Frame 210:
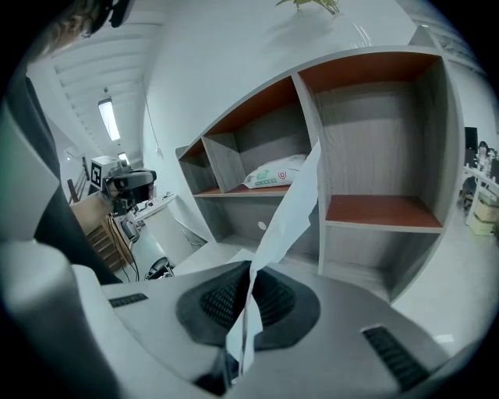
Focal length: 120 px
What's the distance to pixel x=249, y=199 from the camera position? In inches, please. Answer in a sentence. The depth is 21.3 in.
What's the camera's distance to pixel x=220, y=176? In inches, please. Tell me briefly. Depth: 15.5 in.
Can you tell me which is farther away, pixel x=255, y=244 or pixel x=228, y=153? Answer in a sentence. Pixel x=255, y=244 is farther.
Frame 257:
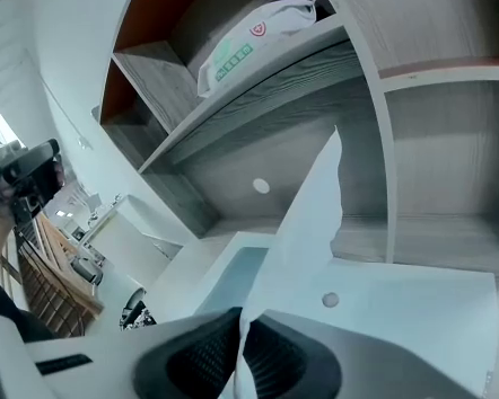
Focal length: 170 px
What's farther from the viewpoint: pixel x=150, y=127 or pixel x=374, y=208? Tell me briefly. Pixel x=150, y=127, by depth.
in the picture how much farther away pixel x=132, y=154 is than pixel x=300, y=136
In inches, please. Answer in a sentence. Depth difference is 6.7 in.
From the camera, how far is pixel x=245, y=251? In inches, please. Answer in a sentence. Pixel x=245, y=251 sits about 15.1 in away.
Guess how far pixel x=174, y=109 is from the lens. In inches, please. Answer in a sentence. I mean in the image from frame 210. Pixel x=174, y=109 sits about 23.6 in away.
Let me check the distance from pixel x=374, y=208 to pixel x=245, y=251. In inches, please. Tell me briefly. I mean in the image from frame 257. Somewhere around 12.2 in.
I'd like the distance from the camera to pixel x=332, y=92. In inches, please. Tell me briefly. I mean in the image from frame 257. Roughly 9.8 in from the viewpoint.
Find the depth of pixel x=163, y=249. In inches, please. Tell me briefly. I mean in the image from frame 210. Roughly 40.6 in.
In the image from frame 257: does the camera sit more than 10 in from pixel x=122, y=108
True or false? True
